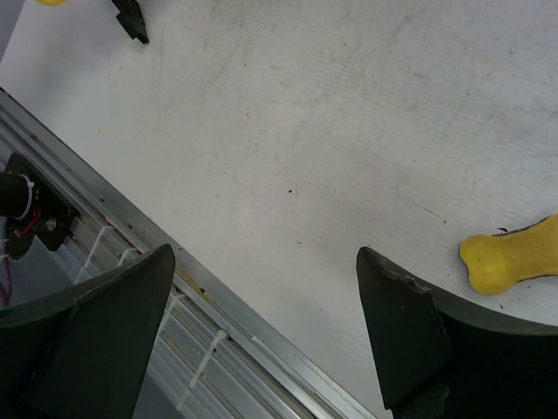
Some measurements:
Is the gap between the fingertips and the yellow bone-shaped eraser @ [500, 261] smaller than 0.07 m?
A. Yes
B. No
B.
